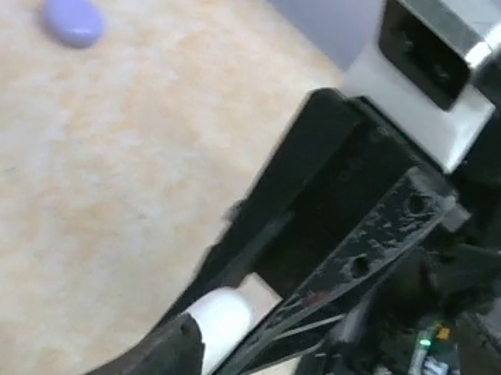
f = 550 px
Measured from the fingertips, the purple disc is 44.0 centimetres away.
